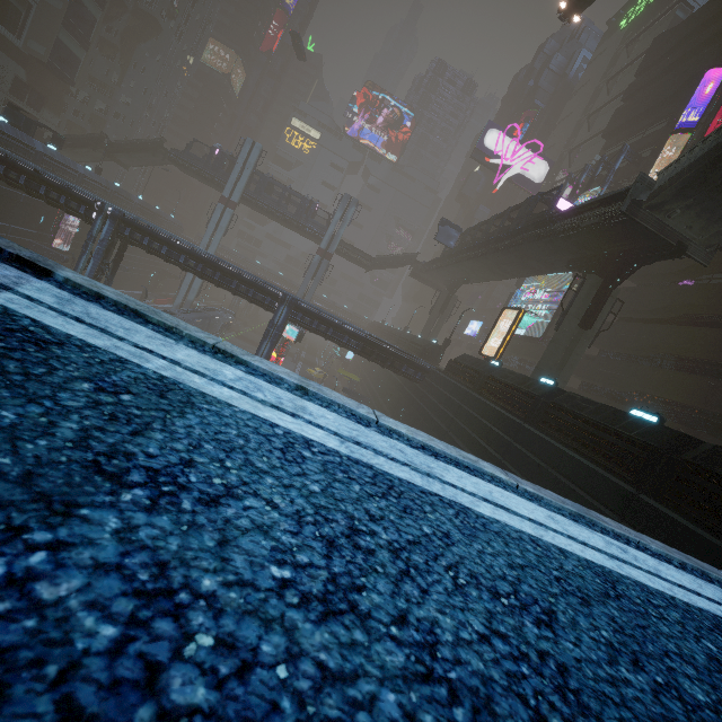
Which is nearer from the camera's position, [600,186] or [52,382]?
[52,382]

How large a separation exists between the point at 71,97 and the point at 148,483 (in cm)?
9198

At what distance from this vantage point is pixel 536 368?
2188 cm

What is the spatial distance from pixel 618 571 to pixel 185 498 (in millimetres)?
2365

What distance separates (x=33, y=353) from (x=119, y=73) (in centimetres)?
9331

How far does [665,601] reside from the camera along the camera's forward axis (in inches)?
75.9

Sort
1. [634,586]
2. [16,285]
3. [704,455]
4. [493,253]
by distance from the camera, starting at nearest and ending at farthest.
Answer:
[16,285] → [634,586] → [704,455] → [493,253]

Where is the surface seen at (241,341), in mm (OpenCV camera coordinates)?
(-23058, -3825, 69938)

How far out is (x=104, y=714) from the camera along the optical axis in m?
0.47

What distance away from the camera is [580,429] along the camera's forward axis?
1391cm

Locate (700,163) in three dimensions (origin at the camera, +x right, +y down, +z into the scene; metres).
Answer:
(14.04, -8.20, 14.95)

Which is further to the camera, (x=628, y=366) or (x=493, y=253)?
(x=493, y=253)

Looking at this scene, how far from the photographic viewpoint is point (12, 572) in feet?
1.87

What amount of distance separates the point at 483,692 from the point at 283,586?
1.62 feet

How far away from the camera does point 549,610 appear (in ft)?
4.13

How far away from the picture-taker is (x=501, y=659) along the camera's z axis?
914 millimetres

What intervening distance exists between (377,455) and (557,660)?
1089 mm

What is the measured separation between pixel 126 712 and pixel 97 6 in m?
80.1

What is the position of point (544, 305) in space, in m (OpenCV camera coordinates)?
(19.15, -5.83, 37.72)

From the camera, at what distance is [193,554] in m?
0.77

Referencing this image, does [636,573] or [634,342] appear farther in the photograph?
[634,342]

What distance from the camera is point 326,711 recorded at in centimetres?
60

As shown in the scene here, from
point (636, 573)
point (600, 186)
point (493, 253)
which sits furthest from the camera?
point (600, 186)
